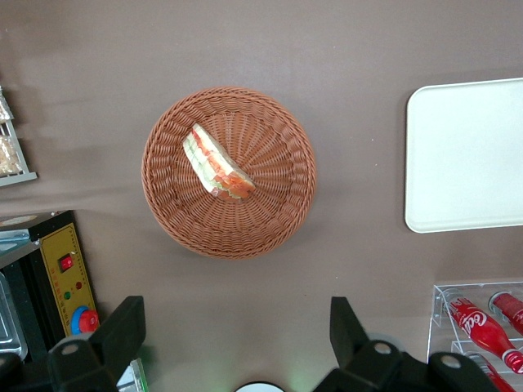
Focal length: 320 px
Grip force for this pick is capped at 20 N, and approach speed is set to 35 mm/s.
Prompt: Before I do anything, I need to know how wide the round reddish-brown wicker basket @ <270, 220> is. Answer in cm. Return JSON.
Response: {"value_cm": 29.2}

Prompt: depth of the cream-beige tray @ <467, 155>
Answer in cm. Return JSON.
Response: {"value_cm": 56.8}

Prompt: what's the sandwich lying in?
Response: a round wicker basket

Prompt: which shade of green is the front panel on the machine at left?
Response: it's yellow, not green

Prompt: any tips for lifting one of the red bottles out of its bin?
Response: Grip it firmly around the body and lift it clear of the bin walls before moving sideways.

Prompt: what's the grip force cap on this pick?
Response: Grip force is capped at 20 N.

